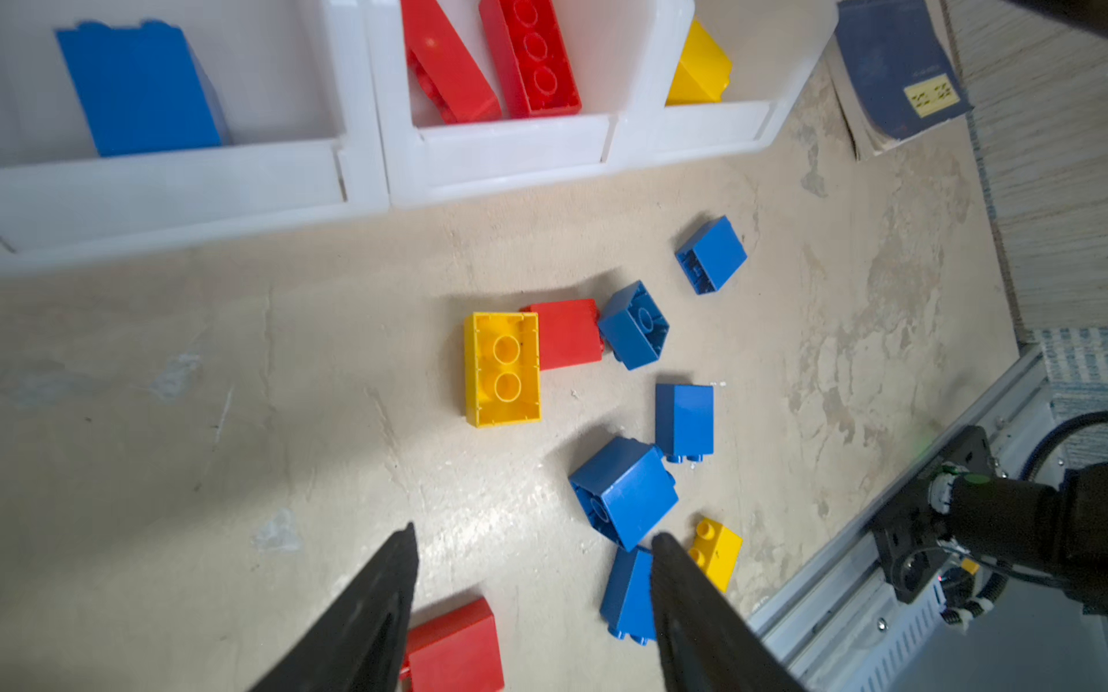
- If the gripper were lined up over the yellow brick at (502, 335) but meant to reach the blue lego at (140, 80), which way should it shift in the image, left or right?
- left
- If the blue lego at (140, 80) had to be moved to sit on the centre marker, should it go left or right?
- right
